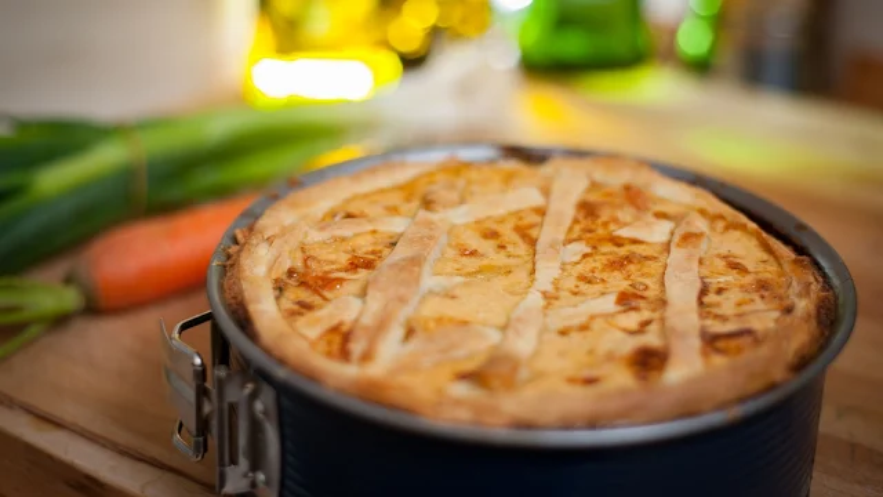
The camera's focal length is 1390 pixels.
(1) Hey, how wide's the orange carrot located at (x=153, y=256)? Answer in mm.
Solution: 34 millimeters.
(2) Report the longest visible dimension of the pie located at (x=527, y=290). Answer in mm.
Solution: 195 millimeters.
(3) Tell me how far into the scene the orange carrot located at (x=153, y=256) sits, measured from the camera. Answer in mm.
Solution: 600 millimeters.
